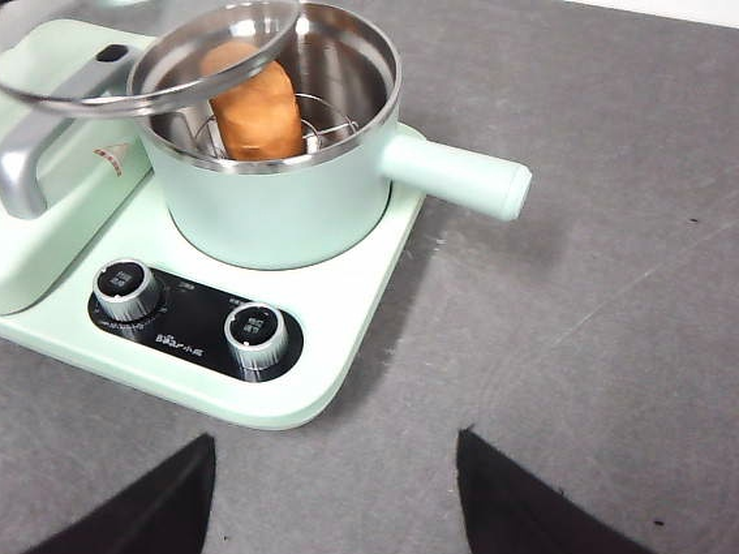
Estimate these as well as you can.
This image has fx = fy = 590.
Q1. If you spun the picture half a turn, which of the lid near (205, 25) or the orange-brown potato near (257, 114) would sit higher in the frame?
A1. the orange-brown potato

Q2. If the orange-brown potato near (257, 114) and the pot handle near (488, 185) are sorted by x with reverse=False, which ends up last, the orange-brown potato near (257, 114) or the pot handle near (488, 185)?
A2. the pot handle

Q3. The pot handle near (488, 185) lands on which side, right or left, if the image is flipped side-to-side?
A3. left

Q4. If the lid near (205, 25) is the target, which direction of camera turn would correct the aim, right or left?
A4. left

